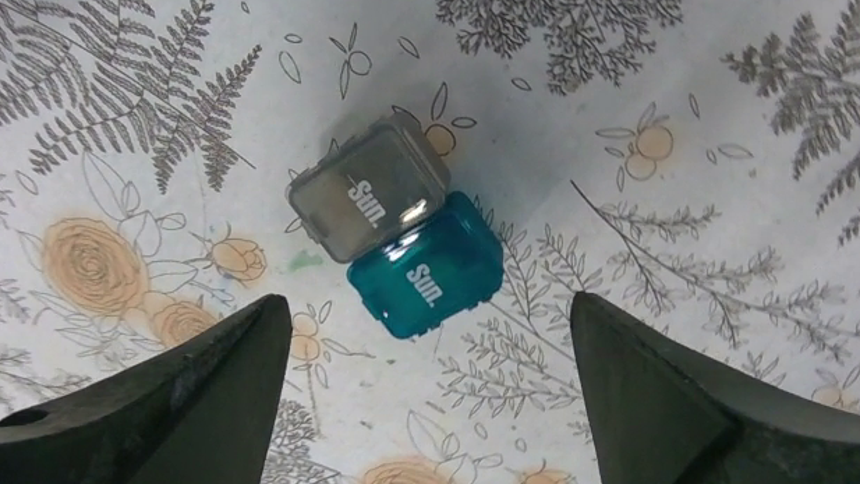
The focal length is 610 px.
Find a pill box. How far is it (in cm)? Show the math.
Pixel: (367, 195)
Edges: (306, 231), (433, 150)
Apparent span = √((433 - 306)² + (231 - 150)²) = 151 px
True span ≈ 4.2 cm
Distance from the camera = focal length · true span / apparent span = 610 · 4.2 / 151 = 17.0 cm
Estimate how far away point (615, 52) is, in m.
0.161
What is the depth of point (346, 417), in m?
0.226
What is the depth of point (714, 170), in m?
0.170
